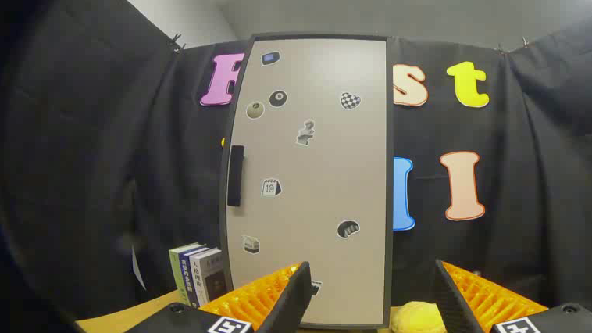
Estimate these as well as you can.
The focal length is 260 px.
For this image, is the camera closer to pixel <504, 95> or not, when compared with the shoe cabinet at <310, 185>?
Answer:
no
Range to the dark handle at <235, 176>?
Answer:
21.1 in
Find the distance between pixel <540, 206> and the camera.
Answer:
25.5 in
